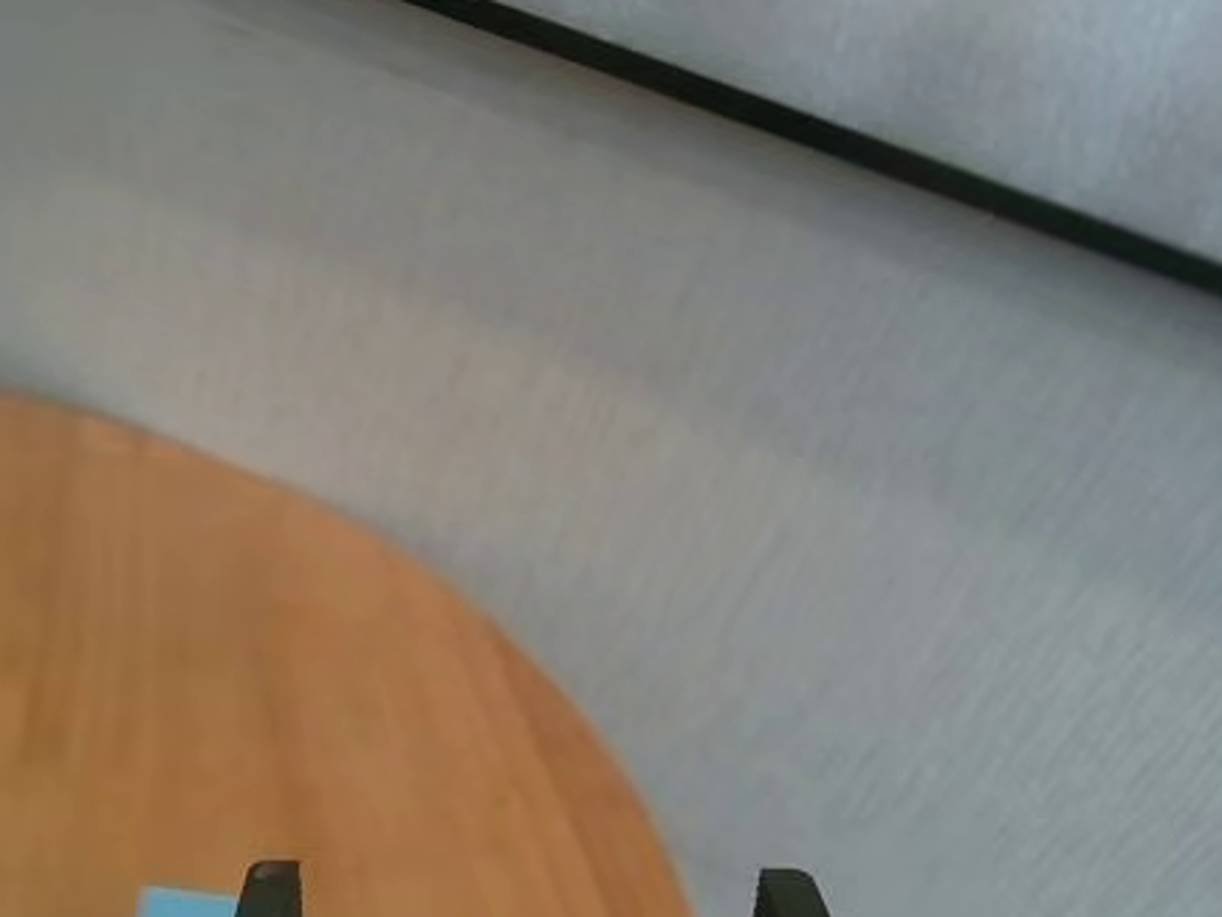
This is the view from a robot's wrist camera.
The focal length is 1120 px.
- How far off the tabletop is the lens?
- 10.1 inches
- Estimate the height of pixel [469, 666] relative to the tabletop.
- 0.0 inches
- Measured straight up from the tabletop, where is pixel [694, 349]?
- 5.6 inches
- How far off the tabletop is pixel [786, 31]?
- 10.7 inches
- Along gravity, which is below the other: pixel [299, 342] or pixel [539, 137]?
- pixel [299, 342]
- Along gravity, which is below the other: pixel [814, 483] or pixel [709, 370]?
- pixel [814, 483]
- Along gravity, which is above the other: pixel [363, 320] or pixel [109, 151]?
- pixel [109, 151]
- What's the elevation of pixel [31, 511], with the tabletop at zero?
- 0.0 inches
